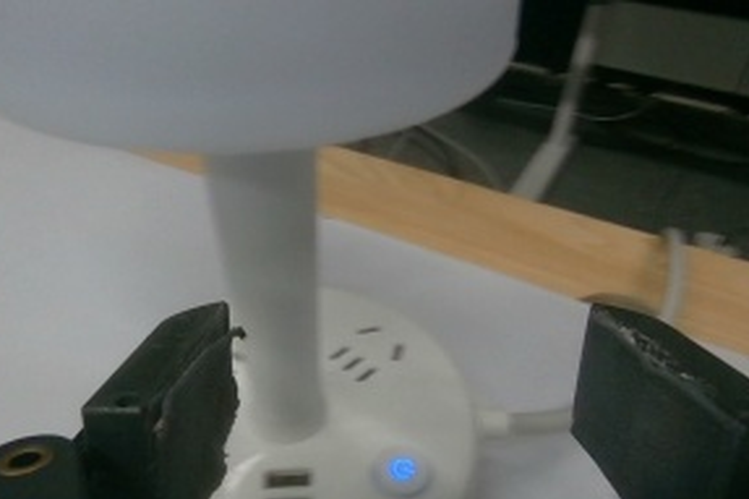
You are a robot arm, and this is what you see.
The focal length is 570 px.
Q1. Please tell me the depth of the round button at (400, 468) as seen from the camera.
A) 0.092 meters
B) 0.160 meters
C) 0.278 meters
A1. B) 0.160 meters

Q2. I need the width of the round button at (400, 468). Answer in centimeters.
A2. 1.6 centimeters.

